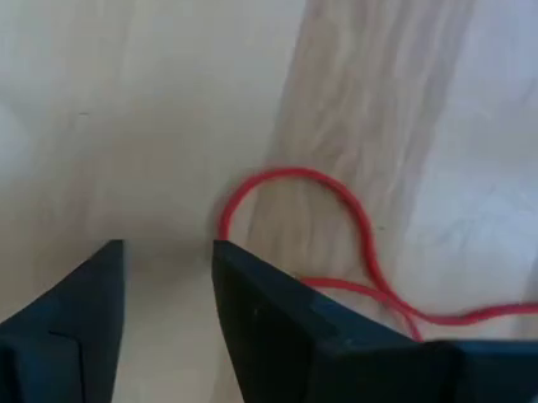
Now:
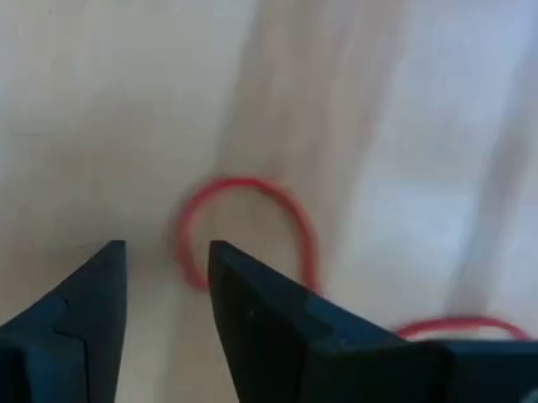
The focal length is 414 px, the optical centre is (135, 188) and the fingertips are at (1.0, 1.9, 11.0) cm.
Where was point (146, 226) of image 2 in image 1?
[187, 218]
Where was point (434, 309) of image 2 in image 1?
[512, 294]
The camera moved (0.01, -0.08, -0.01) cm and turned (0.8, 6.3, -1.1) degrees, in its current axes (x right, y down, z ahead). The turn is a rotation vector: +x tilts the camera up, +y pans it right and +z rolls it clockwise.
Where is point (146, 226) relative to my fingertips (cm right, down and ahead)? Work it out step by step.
Match in image 1: (187, 218)
Lens distortion: small
Corrected for the turn = (187, 218) rotated by (-0.8, -6.3, 1.1) degrees = (141, 224)
Shift in x = 141 - 146 = -5 px, too small to triangulate
Depth by eye ≈ 11.0 cm
Right of the camera = (x - centre x) * depth / focal length = (146 - 135) * 11.0 / 414 = 0.3 cm
Down from the camera = (y - centre y) * depth / focal length = (226 - 188) * 11.0 / 414 = 1.0 cm
Offset = (right, down, depth) - fingertips = (0.3, 1.0, 11.0) - (1.0, 1.9, 11.0) = (-0.7, -0.9, 0.0) cm
Between the fingers? yes
